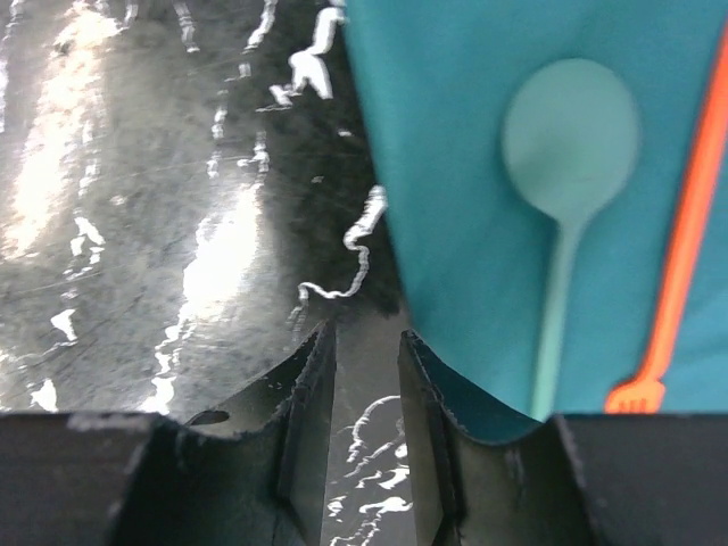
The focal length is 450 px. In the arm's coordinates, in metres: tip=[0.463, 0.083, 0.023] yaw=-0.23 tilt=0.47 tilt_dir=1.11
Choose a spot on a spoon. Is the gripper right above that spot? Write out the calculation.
Spoon: at (572, 118)
Where the gripper would land: (359, 319)
Error right in the image ≈ 0.065 m
Error up in the image ≈ 0.068 m
Image right, in the arm's axes = (cos(yaw), sin(yaw)) = (cos(-0.23), sin(-0.23)) = (0.974, -0.228)
Image up, in the arm's axes = (-sin(yaw), cos(yaw)) = (0.228, 0.974)
Move = error right · image right + error up · image up = 0.065 · (0.974, -0.228) + 0.068 · (0.228, 0.974) = (0.079, 0.051) m
Goal = tip + move = (0.463, 0.083) + (0.079, 0.051) = (0.542, 0.134) m
Distance to move = √(0.079² + 0.051²) = 0.094 m
Lined up (within 0.02 m)? 0.094 ≥ 0.02, so no
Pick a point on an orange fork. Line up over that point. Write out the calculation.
Orange fork: at (640, 395)
Where the gripper would land: (359, 319)
Error right in the image ≈ 0.119 m
Error up in the image ≈ -0.044 m
Image right, in the arm's axes = (cos(yaw), sin(yaw)) = (cos(-0.23), sin(-0.23)) = (0.974, -0.228)
Image up, in the arm's axes = (-sin(yaw), cos(yaw)) = (0.228, 0.974)
Move = error right · image right + error up · image up = 0.119 · (0.974, -0.228) + (-0.044) · (0.228, 0.974) = (0.106, -0.070) m
Goal = tip + move = (0.463, 0.083) + (0.106, -0.070) = (0.569, 0.013) m
Distance to move = √(0.106² + (-0.070)²) = 0.127 m
Lined up before the move (within 0.02 m)? 0.127 ≥ 0.02, so no
